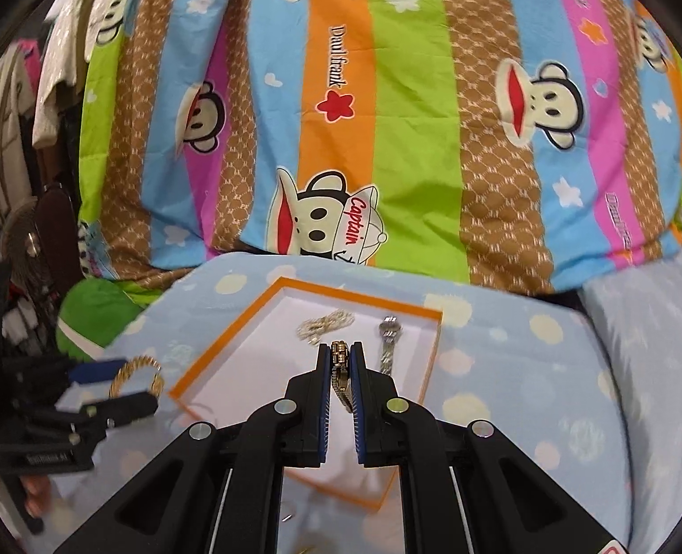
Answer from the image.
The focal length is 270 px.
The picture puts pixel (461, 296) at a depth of 13.3 inches.
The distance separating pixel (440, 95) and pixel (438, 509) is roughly 20.7 inches.
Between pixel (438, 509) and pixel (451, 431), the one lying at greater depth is pixel (451, 431).
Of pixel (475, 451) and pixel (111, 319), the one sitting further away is pixel (111, 319).
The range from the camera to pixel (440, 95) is 15.2 inches.
